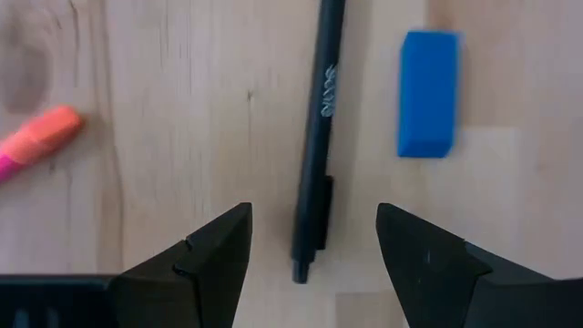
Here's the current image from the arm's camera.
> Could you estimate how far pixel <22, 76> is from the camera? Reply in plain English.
Somewhere near 0.112 meters.
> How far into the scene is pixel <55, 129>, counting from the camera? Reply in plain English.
Close to 0.106 meters.
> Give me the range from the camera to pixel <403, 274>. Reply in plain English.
That's 0.087 meters.
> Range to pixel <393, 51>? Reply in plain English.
Pixel <393, 51> sits about 0.125 meters away.
